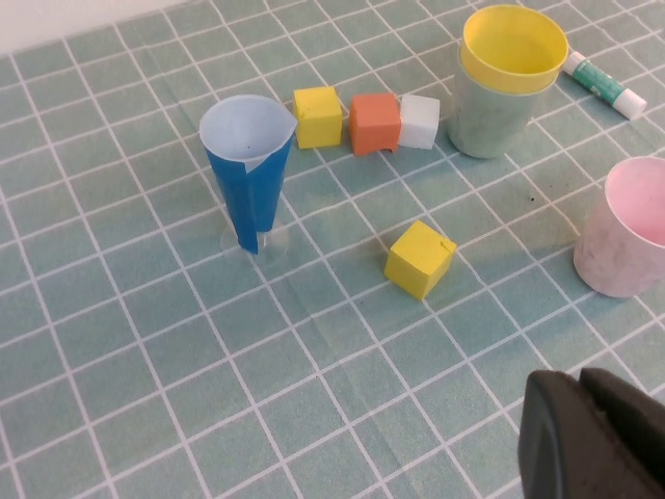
The camera depth at the spot at column 401, row 121 is 20.2 inches.
The real-world distance between the spot at column 250, row 200 and the spot at column 401, row 121 is approximately 6.6 inches.
Looking at the spot at column 238, row 251 and the spot at column 250, row 200, what sits nearer the lens is the spot at column 250, row 200.
The actual distance between the spot at column 599, row 21 and the spot at column 37, row 379 is close to 24.6 inches.
The camera depth at the spot at column 37, row 379 is 16.6 inches.
The spot at column 599, row 21 sits 26.3 inches from the camera.
